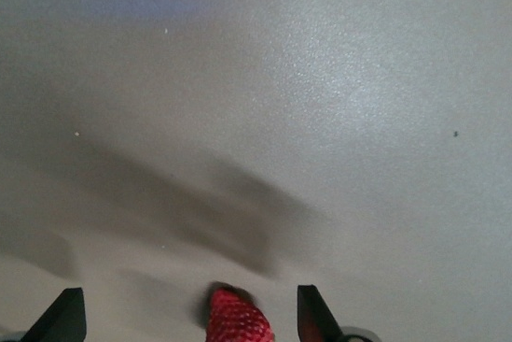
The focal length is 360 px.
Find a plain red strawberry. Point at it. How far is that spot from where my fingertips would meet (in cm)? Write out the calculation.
Where the fingertips would meet: pixel (192, 295), depth ~ 16.4 cm
Plain red strawberry: pixel (239, 340), depth ~ 15.2 cm
Forward = object depth - fingertip depth = 15.2 - 16.4 = -1.2 cm
Right of the fingertips ~ 2.1 cm
Down from the fingertips ~ 1.5 cm
Total distance = sqrt(forward**2 + right**2 + down**2) = sqrt((-1.2)**2 + 2.1**2 + 1.5**2) = 2.8 cm
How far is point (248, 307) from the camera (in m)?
0.164
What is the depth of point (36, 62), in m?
0.137
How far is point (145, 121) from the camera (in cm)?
14.6
